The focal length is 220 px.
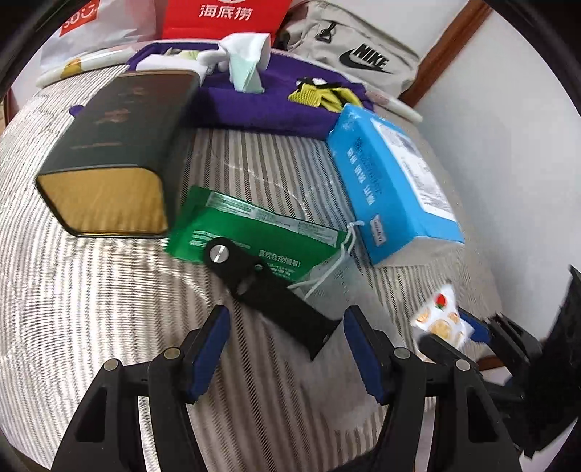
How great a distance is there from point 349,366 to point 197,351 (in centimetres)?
10.5

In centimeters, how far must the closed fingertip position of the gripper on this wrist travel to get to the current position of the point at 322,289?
3.0

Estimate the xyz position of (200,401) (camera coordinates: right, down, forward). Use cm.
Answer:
(-4.7, 8.1, 9.5)

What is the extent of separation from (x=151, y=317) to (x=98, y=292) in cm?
3.9

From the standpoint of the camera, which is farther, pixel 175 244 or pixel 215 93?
pixel 215 93

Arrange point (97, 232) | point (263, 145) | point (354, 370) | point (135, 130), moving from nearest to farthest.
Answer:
point (135, 130) → point (97, 232) → point (354, 370) → point (263, 145)

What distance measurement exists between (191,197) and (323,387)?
0.501 feet

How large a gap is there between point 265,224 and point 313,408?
0.125 metres

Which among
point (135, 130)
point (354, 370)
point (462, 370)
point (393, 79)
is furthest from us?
point (393, 79)

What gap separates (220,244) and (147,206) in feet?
0.157

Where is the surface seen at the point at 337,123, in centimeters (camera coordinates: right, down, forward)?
(5.3, -13.6, 20.3)

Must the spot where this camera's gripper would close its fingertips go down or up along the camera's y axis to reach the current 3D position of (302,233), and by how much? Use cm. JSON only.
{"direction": "up", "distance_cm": 4.8}

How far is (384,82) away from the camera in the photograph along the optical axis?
365 mm

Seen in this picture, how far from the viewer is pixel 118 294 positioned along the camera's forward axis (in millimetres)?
101

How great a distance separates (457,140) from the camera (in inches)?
17.59

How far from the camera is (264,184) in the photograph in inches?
6.78

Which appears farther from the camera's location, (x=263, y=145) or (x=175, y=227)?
(x=263, y=145)

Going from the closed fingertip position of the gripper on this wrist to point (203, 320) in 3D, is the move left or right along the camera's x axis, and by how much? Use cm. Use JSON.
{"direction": "left", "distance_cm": 4.7}

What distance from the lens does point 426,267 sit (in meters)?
0.210

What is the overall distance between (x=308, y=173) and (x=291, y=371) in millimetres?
165

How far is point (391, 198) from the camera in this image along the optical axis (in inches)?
5.69

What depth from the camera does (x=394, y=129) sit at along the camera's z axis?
19.5 cm

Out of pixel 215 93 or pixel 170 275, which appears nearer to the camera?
pixel 170 275

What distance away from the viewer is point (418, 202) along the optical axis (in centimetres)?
13.8

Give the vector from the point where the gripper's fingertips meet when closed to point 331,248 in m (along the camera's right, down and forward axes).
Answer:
(0.032, -0.037, 0.028)

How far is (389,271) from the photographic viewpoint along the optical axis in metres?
0.183

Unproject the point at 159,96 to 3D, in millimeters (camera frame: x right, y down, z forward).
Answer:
(-76, -93, 92)
